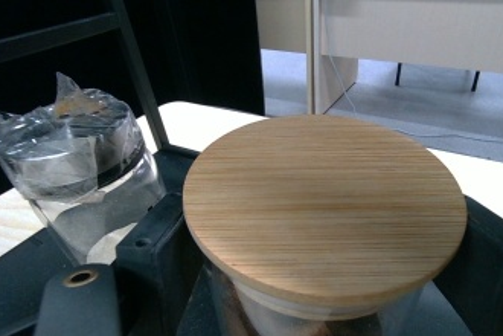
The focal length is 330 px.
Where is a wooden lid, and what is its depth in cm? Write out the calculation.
Pixel: (325, 203)
Endpoints: (185, 211), (465, 211)
Size in the image = 465 − 185 = 280 px
Physical size ≈ 5.4 cm
Depth = focal length × physical size ÷ size in the image = 330 × 5.4 ÷ 280 = 6.4 cm
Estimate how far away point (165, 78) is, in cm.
127.8
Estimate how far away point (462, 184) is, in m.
0.277
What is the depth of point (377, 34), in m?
1.379
